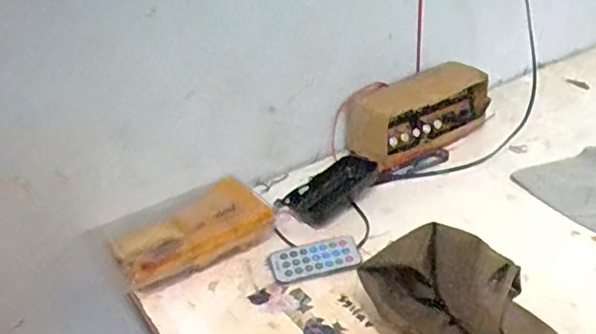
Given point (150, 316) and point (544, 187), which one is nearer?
point (150, 316)

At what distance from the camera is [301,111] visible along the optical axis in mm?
674

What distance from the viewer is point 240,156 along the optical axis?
660 mm

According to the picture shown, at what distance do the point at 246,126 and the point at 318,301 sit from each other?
0.221 meters

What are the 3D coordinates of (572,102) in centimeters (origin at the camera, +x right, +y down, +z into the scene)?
(37.1, -8.8, 78.4)

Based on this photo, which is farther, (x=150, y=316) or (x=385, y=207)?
(x=385, y=207)

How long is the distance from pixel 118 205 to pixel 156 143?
0.253 ft

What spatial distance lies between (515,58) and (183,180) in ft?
1.705

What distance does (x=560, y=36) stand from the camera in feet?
2.965

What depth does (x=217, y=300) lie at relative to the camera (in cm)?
52.0

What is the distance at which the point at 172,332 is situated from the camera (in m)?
0.493

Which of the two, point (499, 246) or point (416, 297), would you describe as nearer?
point (416, 297)

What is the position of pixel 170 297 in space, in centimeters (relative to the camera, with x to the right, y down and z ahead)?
(-11.6, 11.9, 52.8)

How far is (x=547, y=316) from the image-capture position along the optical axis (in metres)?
0.473

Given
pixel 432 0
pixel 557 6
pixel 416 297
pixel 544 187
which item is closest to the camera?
pixel 416 297

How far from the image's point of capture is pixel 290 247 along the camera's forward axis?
1.887ft

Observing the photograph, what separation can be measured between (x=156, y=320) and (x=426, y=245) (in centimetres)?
24.2

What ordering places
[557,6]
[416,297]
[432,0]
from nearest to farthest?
[416,297] < [432,0] < [557,6]

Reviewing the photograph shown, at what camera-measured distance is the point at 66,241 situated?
0.572m

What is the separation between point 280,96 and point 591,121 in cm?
41.6

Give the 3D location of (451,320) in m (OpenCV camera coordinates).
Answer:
(0.123, 0.124, 0.466)

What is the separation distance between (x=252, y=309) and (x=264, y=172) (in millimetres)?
209

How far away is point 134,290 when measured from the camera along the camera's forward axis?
52.0 cm
